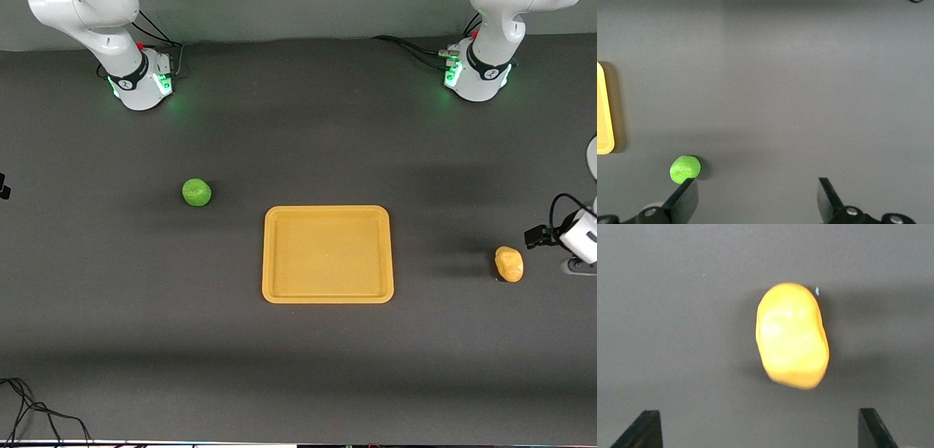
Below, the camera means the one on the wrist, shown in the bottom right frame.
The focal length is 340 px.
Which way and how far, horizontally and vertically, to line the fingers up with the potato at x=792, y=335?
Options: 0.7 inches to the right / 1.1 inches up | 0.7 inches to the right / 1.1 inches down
0.7 inches to the right / 1.1 inches up
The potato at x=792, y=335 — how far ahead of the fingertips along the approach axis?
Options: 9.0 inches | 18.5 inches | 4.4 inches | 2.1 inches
4.4 inches
